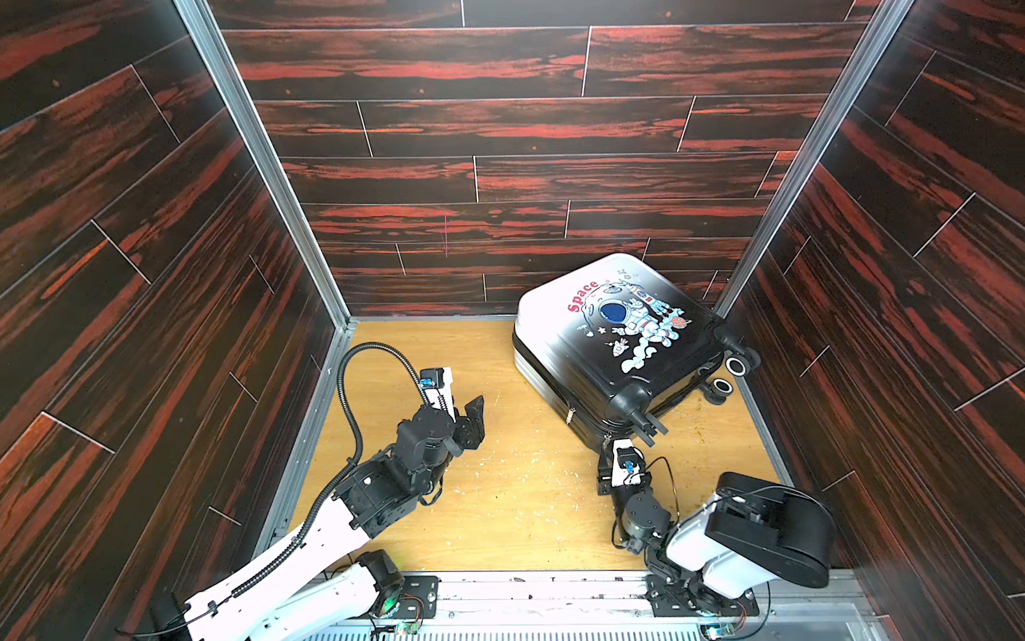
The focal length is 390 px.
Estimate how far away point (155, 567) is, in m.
0.604
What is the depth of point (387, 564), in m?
0.675
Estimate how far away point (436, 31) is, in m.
0.698
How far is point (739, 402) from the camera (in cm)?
102.5
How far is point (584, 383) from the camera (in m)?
0.817
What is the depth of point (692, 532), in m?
0.564
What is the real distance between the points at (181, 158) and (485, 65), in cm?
55.8
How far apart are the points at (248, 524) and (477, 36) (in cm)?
106.1
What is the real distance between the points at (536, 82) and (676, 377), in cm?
65.0
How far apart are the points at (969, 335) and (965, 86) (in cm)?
36.2
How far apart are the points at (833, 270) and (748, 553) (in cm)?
65.8
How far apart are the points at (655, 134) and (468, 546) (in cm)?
96.4
